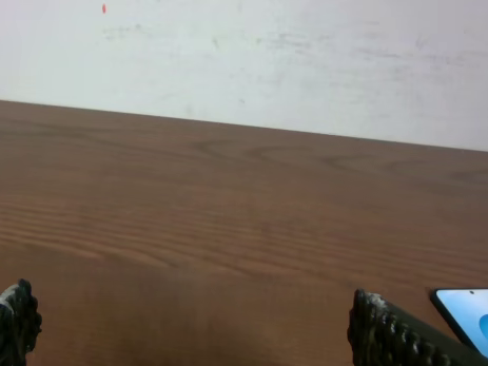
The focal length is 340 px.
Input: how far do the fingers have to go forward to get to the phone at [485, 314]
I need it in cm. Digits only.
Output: 14.2
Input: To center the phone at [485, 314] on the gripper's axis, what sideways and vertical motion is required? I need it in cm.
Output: right by 24.6, down by 15.0
